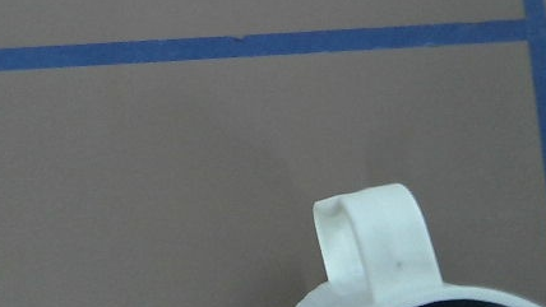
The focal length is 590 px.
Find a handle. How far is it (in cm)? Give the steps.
Position in the image: (373, 235)
Endpoints: (360, 191), (388, 292)
Apparent span = sqrt((388 - 360)^2 + (292 - 191)^2) = 105 px
True span: about 3.1 cm
Depth = focal length * true span / apparent span = 590 * 3.1 / 105 = 17.4 cm
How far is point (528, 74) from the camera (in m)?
0.262
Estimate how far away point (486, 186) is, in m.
0.257
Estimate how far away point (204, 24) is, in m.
0.261
